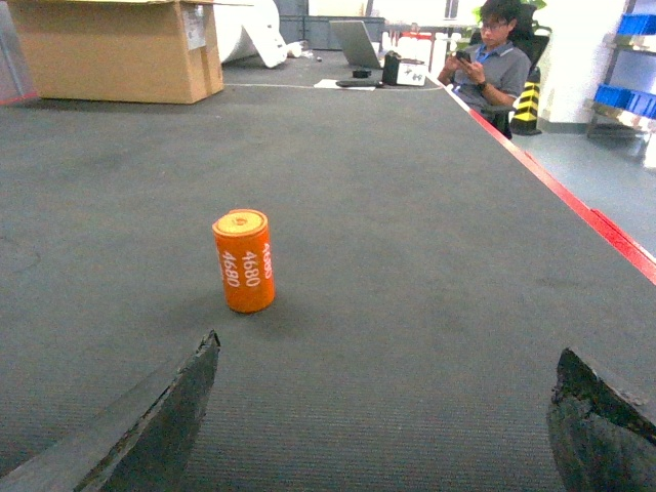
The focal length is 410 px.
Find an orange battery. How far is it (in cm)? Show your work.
Pixel: (244, 261)
Edges: (238, 210), (252, 312)
Apparent size = sqrt((252 - 238)**2 + (312 - 210)**2) = 103 px
Actual size ~ 9.2 cm
Distance = focal length * actual size / apparent size = 410 * 9.2 / 103 = 36.6 cm
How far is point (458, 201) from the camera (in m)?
0.606
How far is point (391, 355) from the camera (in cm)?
32.9
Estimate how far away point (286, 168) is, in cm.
71.6
